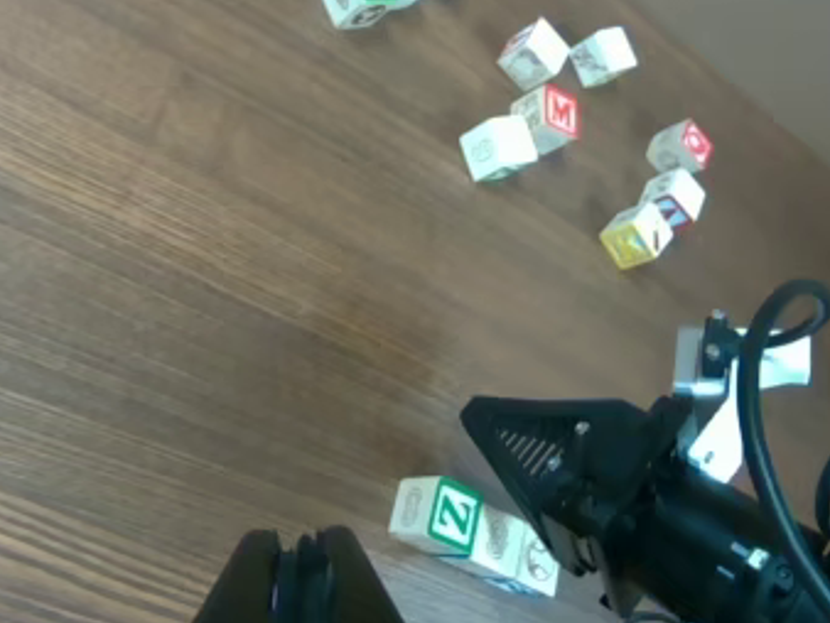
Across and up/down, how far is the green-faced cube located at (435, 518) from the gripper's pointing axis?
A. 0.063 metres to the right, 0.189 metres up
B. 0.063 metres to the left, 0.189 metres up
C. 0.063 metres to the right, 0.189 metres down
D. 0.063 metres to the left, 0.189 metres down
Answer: C. 0.063 metres to the right, 0.189 metres down
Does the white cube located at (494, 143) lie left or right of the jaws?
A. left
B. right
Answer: B. right
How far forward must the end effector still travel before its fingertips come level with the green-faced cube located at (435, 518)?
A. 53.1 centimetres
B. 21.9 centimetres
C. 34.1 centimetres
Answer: B. 21.9 centimetres
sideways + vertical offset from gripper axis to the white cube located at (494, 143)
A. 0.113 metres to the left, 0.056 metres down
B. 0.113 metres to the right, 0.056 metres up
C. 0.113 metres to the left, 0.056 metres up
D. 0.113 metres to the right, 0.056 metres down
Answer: D. 0.113 metres to the right, 0.056 metres down
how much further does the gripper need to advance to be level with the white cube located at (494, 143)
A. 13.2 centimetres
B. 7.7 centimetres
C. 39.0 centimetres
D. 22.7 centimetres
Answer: C. 39.0 centimetres
